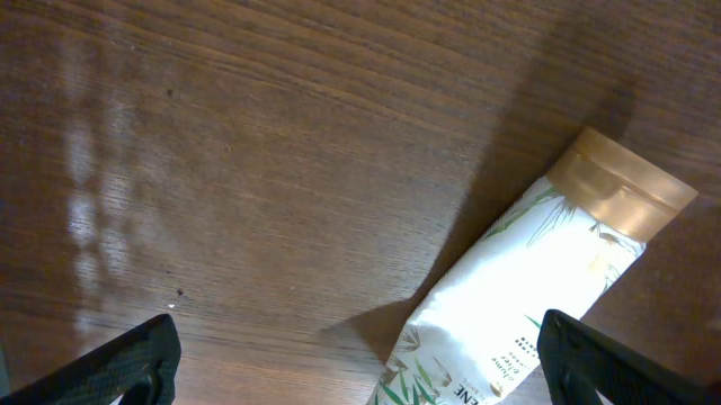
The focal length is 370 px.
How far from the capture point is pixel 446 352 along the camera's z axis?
202 millimetres

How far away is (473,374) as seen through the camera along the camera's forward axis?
0.641 ft

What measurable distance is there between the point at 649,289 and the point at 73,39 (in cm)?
32.0

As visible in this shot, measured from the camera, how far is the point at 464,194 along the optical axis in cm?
18.4

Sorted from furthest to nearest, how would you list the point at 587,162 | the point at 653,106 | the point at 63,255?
the point at 63,255 → the point at 653,106 → the point at 587,162

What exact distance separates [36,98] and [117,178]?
44mm

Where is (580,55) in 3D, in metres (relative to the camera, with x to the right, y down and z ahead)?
(0.094, -0.064, 0.156)

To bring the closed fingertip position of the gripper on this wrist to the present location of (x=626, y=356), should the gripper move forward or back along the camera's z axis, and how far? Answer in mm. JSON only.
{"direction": "back", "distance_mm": 24}

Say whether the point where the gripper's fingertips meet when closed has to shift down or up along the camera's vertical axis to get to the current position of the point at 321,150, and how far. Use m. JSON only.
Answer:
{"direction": "up", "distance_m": 0.059}

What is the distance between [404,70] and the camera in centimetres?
15.6

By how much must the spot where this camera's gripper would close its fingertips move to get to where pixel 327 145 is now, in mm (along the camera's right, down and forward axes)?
(-15, -60, 75)

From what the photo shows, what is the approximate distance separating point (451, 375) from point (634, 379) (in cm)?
14.7

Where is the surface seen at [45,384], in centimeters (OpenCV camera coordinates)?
(-5.3, 3.1, 6.1)

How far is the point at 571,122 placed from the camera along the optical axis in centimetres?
16.9

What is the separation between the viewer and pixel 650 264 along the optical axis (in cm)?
20.9

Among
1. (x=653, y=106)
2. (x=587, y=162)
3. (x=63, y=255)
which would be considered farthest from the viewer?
(x=63, y=255)

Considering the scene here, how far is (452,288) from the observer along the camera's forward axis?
0.638 feet

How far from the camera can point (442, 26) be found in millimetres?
149

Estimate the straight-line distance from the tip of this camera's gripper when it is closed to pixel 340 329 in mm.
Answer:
135

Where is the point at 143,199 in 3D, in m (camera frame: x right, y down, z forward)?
(-0.107, -0.002, 0.179)

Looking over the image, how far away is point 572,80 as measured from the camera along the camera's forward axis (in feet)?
0.527

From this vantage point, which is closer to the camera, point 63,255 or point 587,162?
point 587,162

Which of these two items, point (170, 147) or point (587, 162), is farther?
point (170, 147)

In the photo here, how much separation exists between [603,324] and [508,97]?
16.5cm

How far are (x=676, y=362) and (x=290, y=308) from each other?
26.4 centimetres

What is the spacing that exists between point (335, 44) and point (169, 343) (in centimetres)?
12.3

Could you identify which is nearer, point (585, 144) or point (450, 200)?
point (585, 144)
